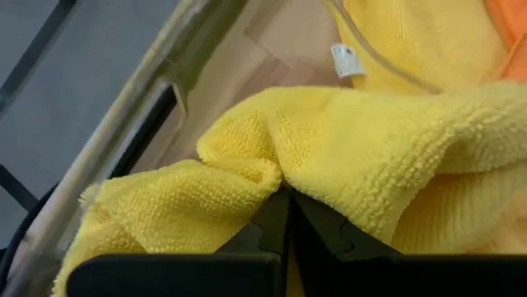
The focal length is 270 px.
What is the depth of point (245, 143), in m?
0.111
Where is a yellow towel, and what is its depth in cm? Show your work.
Position in the image: (434, 36)
Opposite edges: (352, 47), (505, 47)
Size in the image = 505 - 352 = 153 px
Actual size ≈ 8.8 cm
Depth = focal length * actual size / size in the image = 270 * 8.8 / 153 = 15.5 cm
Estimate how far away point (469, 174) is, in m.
0.092
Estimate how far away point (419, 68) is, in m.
0.158
